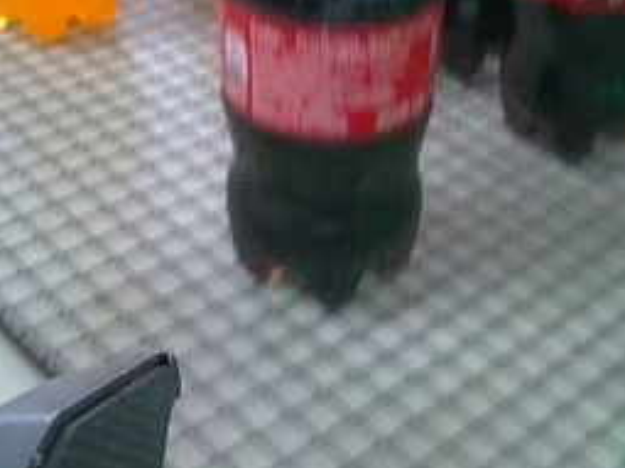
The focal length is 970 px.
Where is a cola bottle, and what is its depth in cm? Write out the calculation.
Pixel: (332, 62)
Edges: (219, 24), (439, 24)
Apparent size = 439 − 219 = 220 px
Physical size ≈ 6.2 cm
Depth = focal length × physical size / apparent size = 970 × 6.2 / 220 = 27.3 cm
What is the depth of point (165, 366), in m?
0.099
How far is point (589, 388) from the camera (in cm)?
30.2
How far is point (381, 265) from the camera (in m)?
0.323
